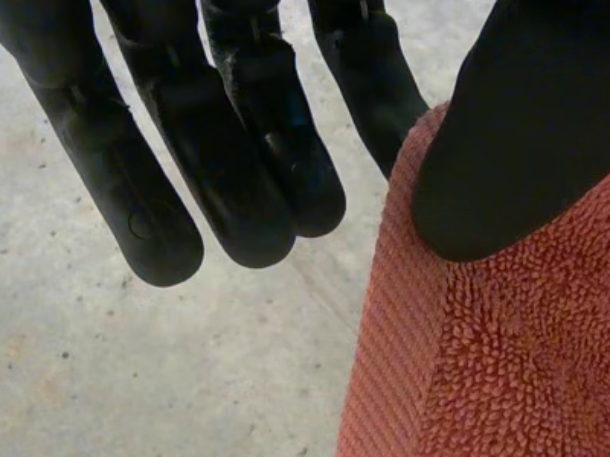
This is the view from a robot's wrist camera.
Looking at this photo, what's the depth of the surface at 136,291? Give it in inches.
27.7 in
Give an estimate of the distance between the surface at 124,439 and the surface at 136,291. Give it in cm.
16.9 cm
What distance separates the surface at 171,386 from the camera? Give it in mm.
647 mm
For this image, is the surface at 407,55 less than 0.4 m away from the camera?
No
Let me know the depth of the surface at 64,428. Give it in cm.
63.3 cm
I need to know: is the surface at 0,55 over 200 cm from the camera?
No
